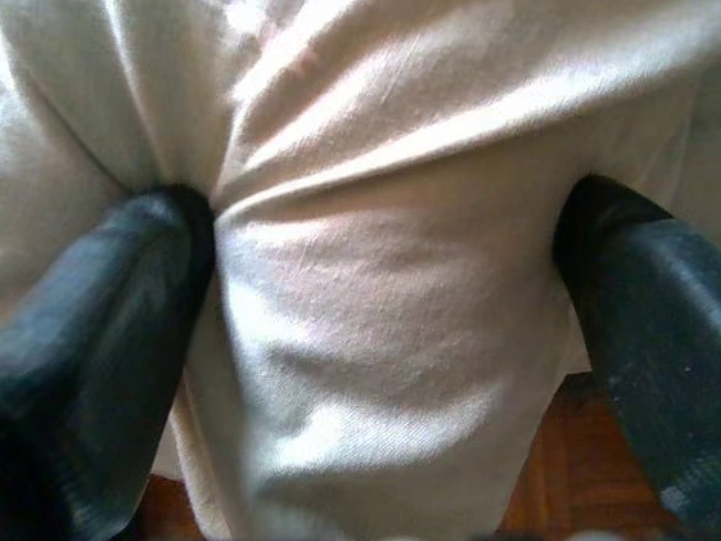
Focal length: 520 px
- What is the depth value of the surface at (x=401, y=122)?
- 2.7 in, roughly.
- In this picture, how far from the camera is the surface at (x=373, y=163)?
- Close to 2.8 in.
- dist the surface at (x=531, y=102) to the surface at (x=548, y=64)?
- approx 0.2 in
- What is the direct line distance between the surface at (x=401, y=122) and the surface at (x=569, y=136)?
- 1.0 in or so.
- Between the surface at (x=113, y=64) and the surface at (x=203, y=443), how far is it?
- About 2.6 in apart.
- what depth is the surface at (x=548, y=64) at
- Roughly 2.6 in.
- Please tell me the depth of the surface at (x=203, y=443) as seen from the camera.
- About 3.8 in from the camera.
